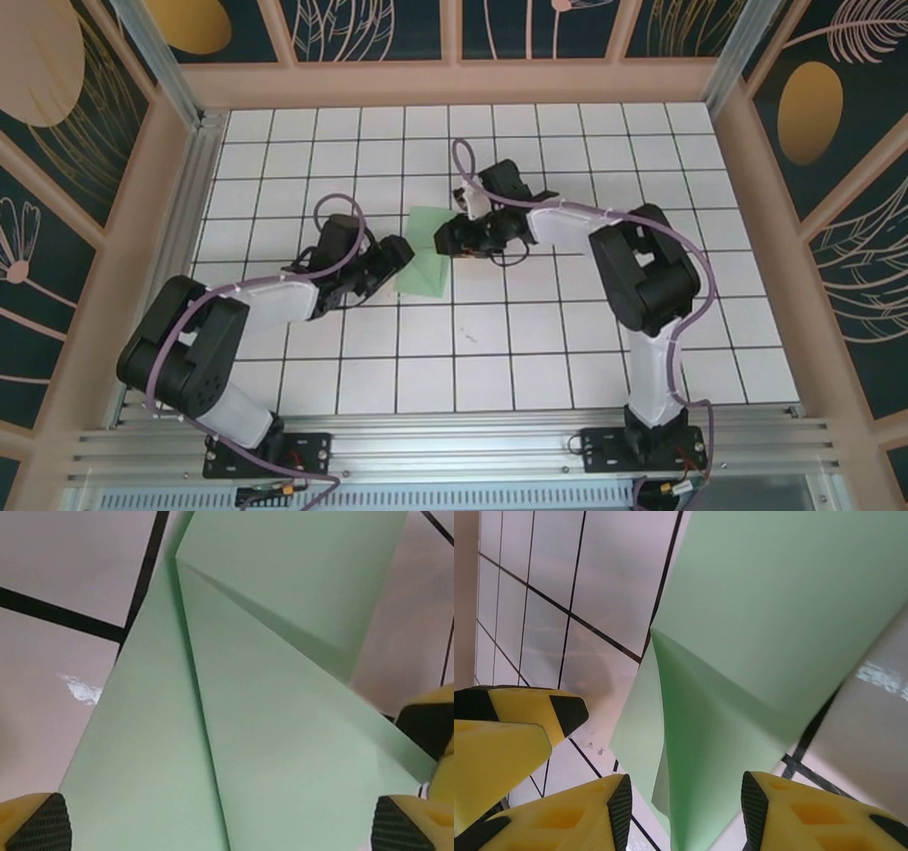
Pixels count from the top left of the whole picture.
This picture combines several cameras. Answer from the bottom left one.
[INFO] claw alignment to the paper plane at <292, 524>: Right by 0.024 m; up by 0.033 m.
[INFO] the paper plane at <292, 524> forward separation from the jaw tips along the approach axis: 0.096 m.
